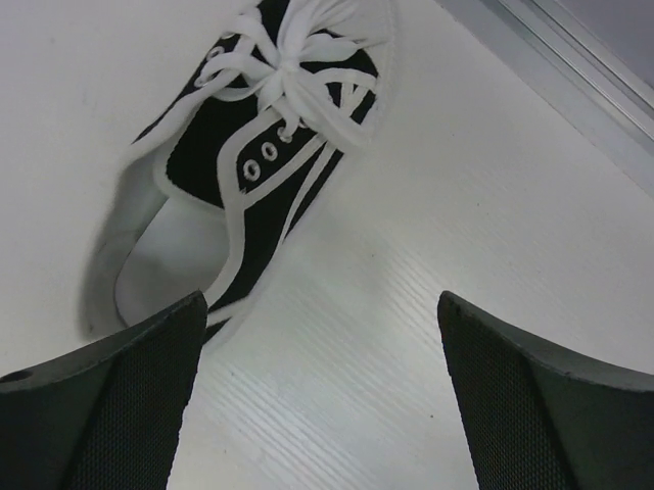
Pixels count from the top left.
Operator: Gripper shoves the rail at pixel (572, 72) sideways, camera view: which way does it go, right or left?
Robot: Right
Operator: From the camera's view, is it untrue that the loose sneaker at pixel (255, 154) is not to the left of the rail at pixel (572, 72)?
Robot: Yes
